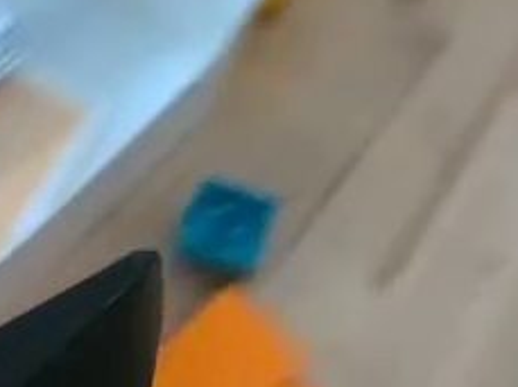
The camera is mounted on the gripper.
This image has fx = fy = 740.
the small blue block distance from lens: 29.1 cm
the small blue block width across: 3.5 cm
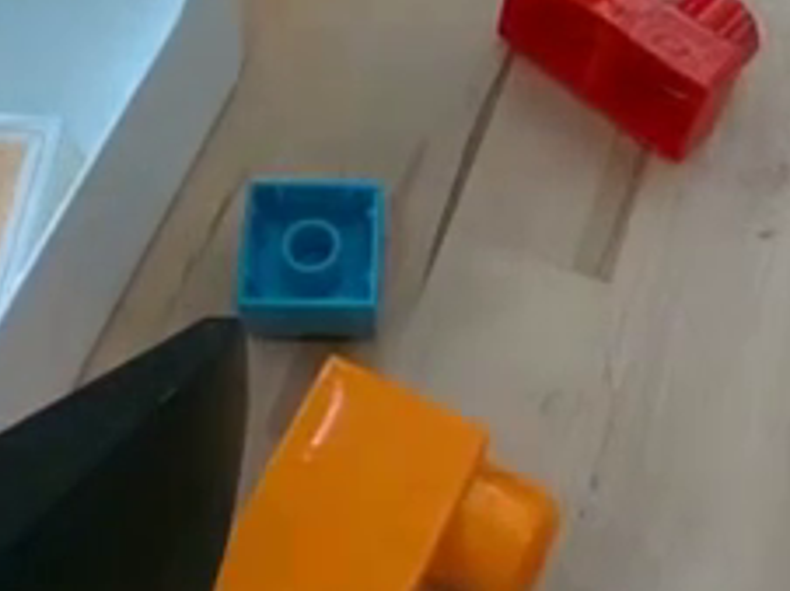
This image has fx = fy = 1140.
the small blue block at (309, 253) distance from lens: 26.7 cm
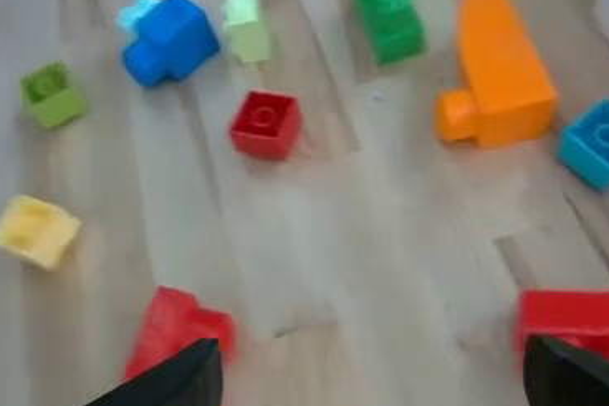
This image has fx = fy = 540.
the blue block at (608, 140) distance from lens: 27.0 cm
